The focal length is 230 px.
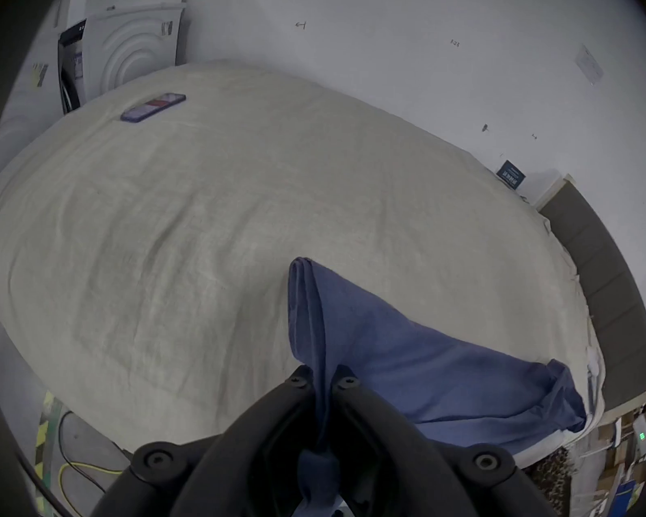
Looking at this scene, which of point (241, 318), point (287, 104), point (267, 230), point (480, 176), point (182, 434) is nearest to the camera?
point (182, 434)

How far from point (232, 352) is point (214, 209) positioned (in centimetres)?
17.1

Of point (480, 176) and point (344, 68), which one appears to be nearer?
point (480, 176)

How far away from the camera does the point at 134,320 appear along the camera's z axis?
0.526ft

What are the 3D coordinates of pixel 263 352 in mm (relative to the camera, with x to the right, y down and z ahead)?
(-53, 83, 188)

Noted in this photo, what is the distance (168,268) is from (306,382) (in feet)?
0.63

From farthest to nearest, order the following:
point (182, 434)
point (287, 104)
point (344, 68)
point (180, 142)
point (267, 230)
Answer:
1. point (344, 68)
2. point (287, 104)
3. point (180, 142)
4. point (267, 230)
5. point (182, 434)

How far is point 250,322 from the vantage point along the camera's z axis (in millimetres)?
199

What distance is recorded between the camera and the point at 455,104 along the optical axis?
0.81 meters

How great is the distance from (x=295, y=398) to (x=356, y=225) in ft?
0.87

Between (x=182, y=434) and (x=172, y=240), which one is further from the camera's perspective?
(x=172, y=240)

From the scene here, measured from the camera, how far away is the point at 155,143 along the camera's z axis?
0.981 feet

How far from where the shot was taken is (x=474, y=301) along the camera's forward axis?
317 millimetres

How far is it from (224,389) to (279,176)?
28.4cm

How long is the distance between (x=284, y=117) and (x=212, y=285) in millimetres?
432

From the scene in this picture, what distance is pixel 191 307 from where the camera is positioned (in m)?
0.19

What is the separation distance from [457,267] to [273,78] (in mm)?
895

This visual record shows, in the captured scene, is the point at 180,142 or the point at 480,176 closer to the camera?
the point at 180,142

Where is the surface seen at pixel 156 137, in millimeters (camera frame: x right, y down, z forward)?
(-300, -221, 307)

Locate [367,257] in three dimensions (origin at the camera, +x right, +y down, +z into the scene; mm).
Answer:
(57, -2, 289)

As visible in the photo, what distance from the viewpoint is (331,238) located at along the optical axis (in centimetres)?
28.7

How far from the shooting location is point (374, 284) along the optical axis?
10.57 inches

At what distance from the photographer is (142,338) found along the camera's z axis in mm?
155
